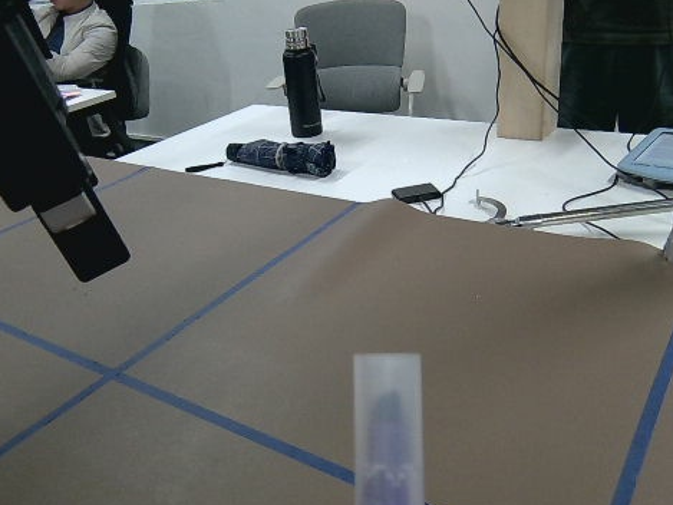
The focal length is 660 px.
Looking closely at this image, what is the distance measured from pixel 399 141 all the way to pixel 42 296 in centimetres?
85.3

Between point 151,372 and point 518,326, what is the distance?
31.7cm

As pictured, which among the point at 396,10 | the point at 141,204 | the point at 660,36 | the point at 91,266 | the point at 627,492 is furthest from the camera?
the point at 396,10

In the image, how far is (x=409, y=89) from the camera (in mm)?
2529

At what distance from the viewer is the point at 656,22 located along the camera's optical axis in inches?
54.01

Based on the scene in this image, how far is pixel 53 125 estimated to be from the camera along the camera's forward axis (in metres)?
0.244

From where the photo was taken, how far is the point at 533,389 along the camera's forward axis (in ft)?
1.617

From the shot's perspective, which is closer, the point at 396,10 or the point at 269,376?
the point at 269,376

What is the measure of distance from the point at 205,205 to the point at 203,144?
2.114 feet

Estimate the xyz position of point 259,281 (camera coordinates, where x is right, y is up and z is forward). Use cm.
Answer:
(-8.1, -3.1, 68.8)

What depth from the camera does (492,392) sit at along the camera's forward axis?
494mm

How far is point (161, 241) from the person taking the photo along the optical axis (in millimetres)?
801

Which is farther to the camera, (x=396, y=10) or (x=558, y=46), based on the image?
(x=396, y=10)

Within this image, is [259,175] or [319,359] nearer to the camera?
[319,359]

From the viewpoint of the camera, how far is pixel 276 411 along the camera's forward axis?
500mm

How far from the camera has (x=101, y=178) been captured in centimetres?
103.7

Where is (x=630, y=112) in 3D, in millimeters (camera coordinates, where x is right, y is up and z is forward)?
(645, 307, 1461)

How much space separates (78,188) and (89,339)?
0.403 meters

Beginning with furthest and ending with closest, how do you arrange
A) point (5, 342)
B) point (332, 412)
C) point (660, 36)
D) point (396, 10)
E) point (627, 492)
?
point (396, 10)
point (660, 36)
point (5, 342)
point (332, 412)
point (627, 492)

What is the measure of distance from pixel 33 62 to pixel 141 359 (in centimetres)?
37.6

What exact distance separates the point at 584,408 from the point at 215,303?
35.4cm

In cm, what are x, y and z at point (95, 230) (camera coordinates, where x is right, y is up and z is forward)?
(-9.6, 0.9, 26.3)

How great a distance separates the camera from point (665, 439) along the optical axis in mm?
435
